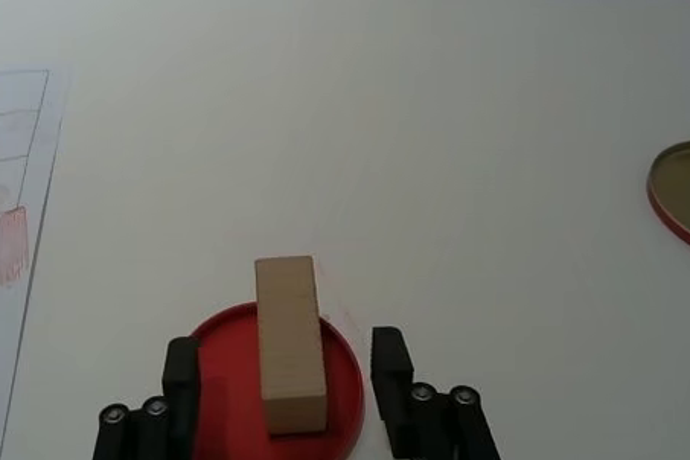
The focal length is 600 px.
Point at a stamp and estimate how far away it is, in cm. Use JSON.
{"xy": [287, 343], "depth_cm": 17.0}
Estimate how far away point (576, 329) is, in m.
0.22
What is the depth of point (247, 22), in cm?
32.9
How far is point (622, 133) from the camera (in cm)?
27.1
